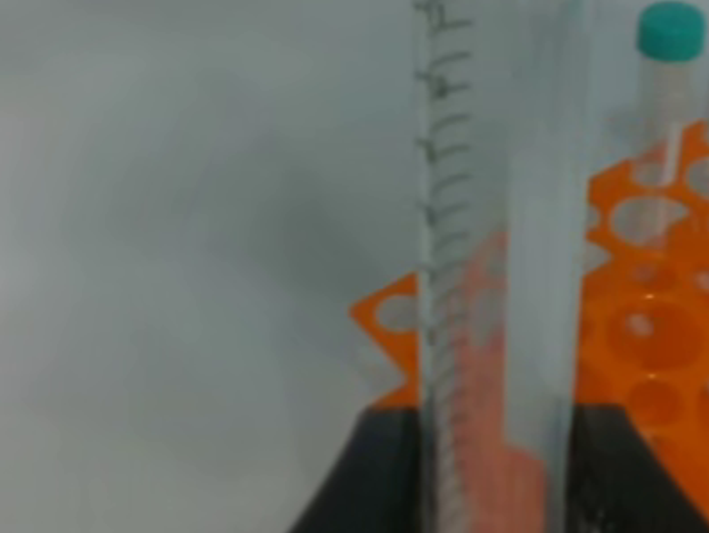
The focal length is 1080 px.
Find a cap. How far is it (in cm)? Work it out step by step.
Position in the image: (670, 34)
Endpoints: (638, 32), (704, 32)
Apparent size = 704 − 638 = 66 px
True size ≈ 2.0 cm
Depth = focal length × true size / apparent size = 1080 × 2.0 / 66 = 32.7 cm
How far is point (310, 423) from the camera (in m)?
0.360
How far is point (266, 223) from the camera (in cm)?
43.6
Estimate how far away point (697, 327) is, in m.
0.315
